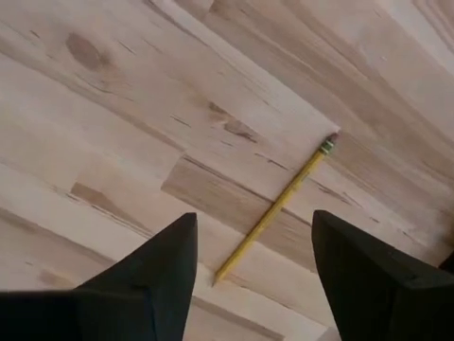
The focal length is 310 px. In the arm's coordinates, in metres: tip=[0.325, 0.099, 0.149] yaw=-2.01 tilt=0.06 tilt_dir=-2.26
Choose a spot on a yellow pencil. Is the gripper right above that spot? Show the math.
Yellow pencil: pixel (323, 151)
Where the gripper would land: (228, 123)
Gap right in the picture ~ 0.084 m
Gap up in the picture ~ -0.026 m
Picture right, in the arm's axes = (cos(yaw), sin(yaw)) = (cos(-2.01), sin(-2.01)) = (-0.425, -0.905)
Picture up, in the arm's axes = (-sin(yaw), cos(yaw)) = (0.905, -0.425)
Move = gap right * picture right + gap up * picture up = 0.084 * (-0.425, -0.905) + (-0.026) * (0.905, -0.425) = (-0.059, -0.065) m
Goal = tip + move = (0.325, 0.099) + (-0.059, -0.065) = (0.266, 0.034) m
Length of the move = sqrt((-0.059)**2 + (-0.065)**2) = 0.088 m
Lined up (within 0.02 m)? 0.088 >= 0.02, so no
